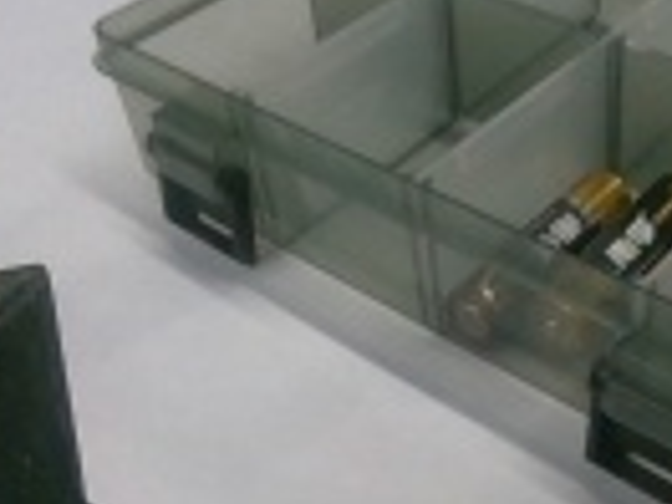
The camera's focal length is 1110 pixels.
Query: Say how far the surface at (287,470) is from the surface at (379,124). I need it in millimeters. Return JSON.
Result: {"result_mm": 93}
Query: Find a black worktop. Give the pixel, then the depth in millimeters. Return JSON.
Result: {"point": null, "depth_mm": null}
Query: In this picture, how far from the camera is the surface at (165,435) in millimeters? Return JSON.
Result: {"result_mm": 222}
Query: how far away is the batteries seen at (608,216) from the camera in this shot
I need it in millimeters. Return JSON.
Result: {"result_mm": 235}
